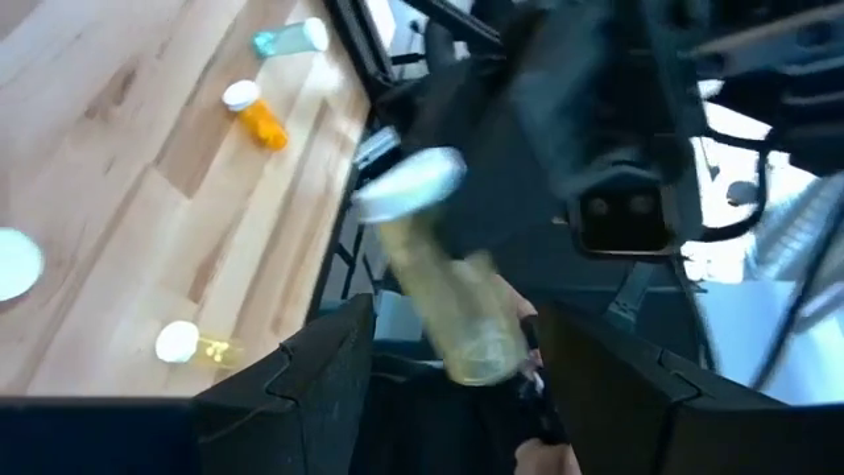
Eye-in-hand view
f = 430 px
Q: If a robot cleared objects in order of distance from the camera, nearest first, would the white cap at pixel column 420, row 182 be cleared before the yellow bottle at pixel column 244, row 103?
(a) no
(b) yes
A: b
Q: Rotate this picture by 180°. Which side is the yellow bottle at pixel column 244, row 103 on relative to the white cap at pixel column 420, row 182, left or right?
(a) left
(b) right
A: b
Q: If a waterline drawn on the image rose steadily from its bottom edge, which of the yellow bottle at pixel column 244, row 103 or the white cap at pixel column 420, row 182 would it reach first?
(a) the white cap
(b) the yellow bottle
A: a
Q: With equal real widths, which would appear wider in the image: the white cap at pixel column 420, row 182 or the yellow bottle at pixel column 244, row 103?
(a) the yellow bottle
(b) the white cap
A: b
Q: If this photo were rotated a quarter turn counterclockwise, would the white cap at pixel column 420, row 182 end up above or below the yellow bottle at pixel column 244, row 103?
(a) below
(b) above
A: b
